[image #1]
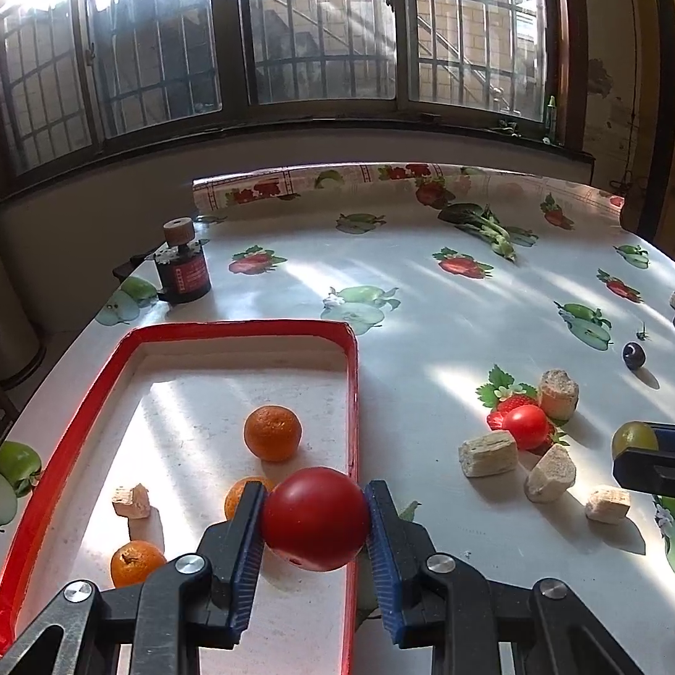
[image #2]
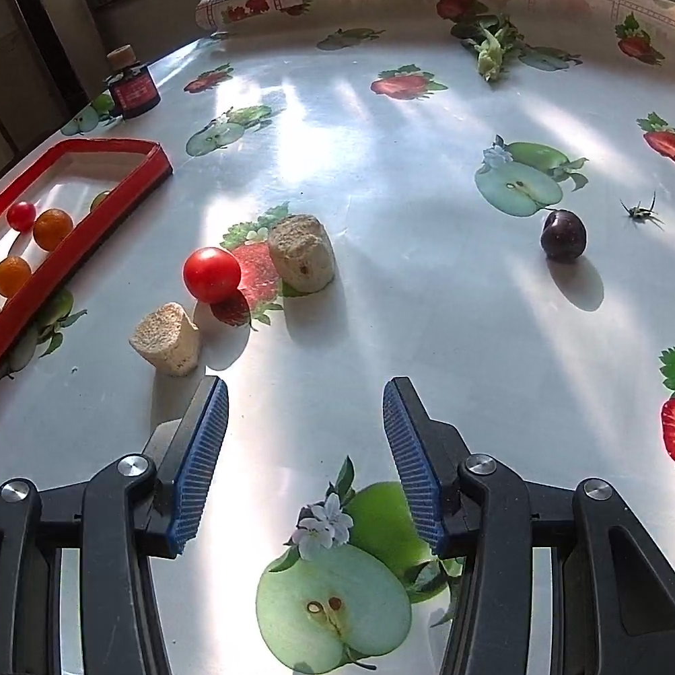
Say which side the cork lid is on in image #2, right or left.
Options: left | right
left
